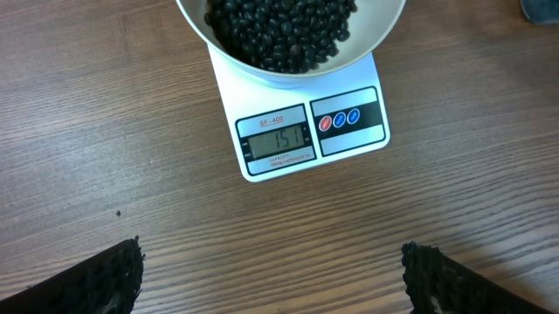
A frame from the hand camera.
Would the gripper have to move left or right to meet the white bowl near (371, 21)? right
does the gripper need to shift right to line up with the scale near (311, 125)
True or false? True.
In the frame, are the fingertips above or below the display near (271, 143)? Below.
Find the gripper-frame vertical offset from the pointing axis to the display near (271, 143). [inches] 1.4 down
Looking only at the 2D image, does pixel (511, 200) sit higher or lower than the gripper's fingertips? Higher.
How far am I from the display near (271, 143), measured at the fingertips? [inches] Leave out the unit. 7.2
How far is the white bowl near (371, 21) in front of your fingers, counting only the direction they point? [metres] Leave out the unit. 0.175
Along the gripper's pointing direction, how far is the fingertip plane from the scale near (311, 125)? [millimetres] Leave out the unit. 188
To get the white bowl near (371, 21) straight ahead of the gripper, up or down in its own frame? up
